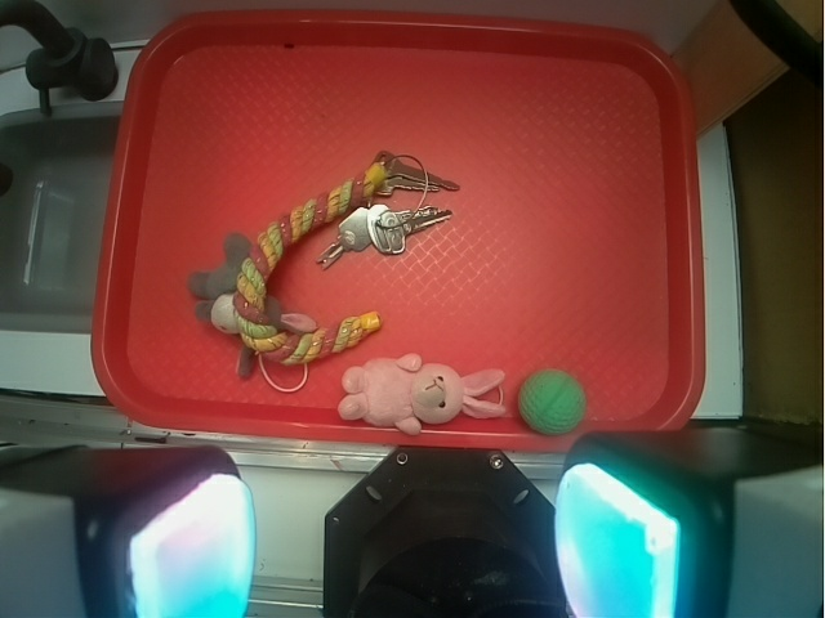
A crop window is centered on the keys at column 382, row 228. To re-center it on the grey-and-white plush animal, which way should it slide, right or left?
Left.
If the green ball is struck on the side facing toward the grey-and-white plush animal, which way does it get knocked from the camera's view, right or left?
Right.
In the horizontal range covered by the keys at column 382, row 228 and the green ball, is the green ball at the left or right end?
Right.
